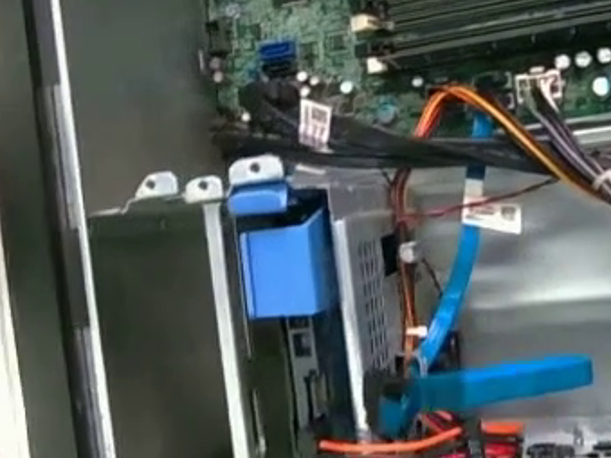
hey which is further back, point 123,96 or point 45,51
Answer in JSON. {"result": "point 123,96"}
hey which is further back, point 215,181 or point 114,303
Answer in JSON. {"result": "point 114,303"}
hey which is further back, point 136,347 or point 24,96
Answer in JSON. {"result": "point 136,347"}
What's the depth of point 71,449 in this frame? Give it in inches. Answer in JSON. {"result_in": 8.9}
